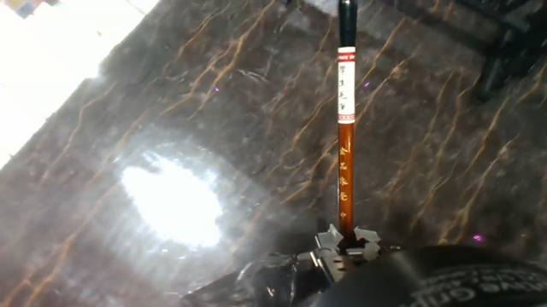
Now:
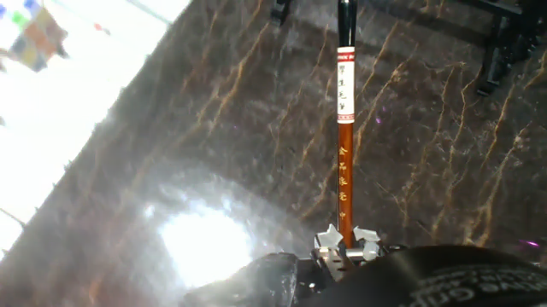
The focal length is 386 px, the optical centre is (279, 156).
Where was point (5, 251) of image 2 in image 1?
out of view
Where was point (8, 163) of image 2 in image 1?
out of view
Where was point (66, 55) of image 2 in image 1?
out of view
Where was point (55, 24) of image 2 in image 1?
out of view
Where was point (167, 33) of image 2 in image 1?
out of view
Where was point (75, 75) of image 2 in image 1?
out of view
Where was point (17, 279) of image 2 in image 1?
out of view
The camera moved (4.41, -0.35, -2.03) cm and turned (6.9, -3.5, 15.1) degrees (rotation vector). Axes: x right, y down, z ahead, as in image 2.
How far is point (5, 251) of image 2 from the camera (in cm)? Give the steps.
Match in image 1: out of view, so can't triangulate
Depth by eye ≈ 38.7 cm
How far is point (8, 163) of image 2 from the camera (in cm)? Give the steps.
Match in image 1: out of view, so can't triangulate
Depth by eye ≈ 41.4 cm
